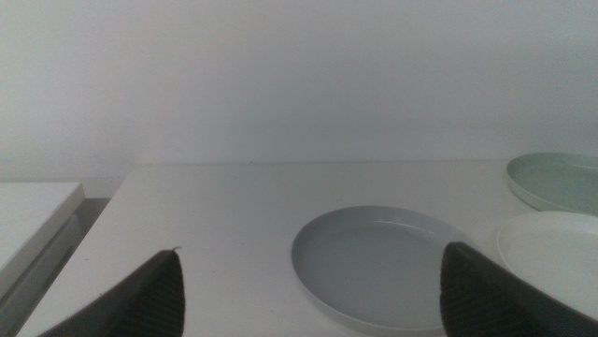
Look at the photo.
**Of the grey bowl at (375, 267) and the white bowl at (551, 253), which do my fingertips lie closer to?**
The grey bowl.

